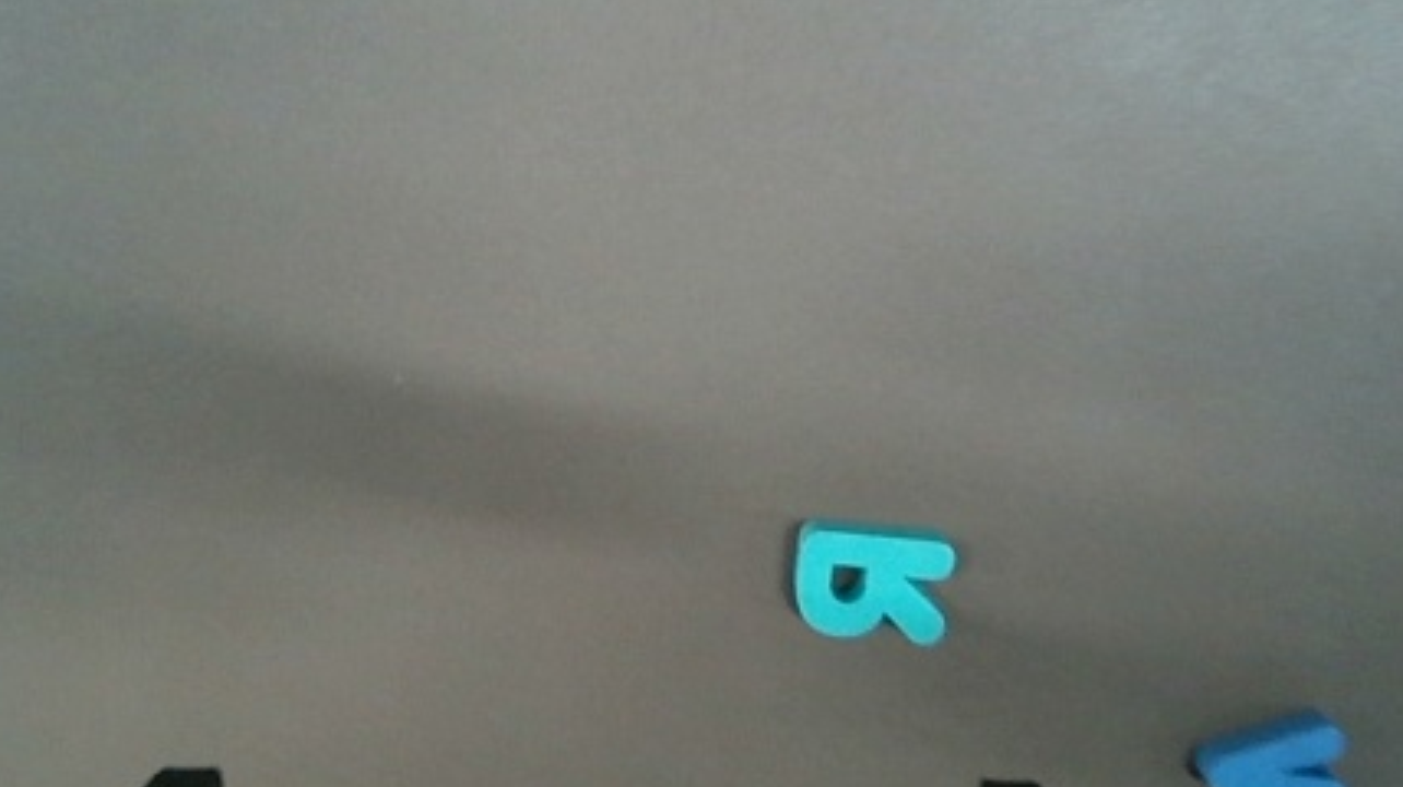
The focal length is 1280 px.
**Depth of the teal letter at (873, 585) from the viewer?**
28.1 centimeters

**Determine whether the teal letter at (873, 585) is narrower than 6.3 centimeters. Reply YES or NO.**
YES

